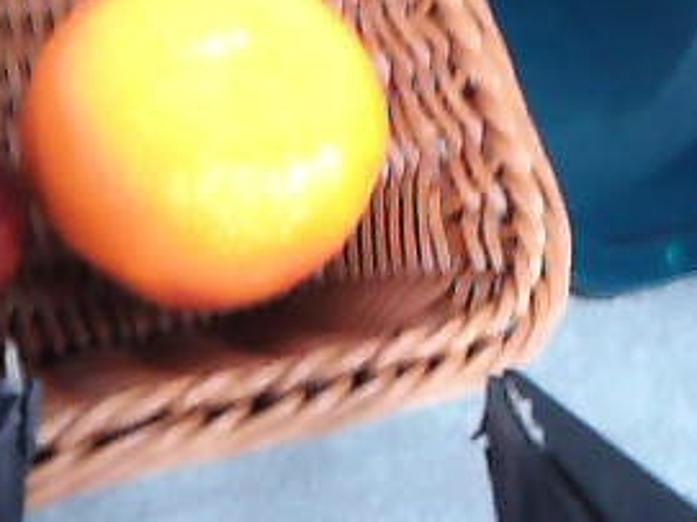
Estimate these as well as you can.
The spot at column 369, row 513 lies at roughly 28.1 cm from the camera.
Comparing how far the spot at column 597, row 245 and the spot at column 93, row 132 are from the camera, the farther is the spot at column 597, row 245.
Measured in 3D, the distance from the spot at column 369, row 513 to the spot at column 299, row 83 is 10.8 cm.
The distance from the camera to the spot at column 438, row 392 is 23.1 cm.
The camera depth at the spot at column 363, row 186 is 23.8 cm.
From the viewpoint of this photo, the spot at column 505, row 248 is 24.7 cm away.
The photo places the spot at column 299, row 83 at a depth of 22.9 cm.
